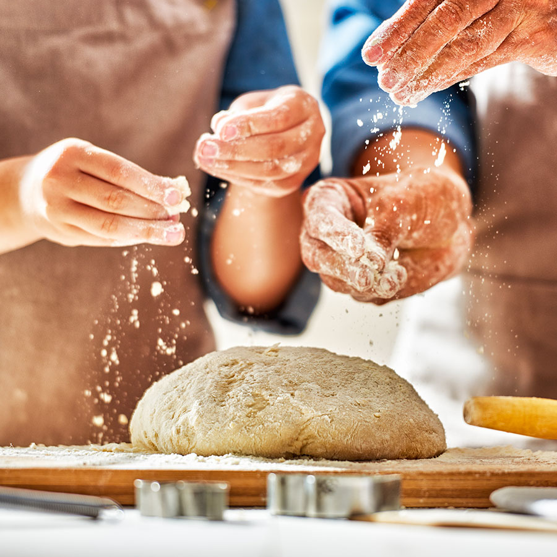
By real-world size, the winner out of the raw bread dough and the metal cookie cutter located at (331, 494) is the raw bread dough.
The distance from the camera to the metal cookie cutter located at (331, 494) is 0.569 metres.
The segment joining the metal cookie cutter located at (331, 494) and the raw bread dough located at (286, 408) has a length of 0.132 metres.
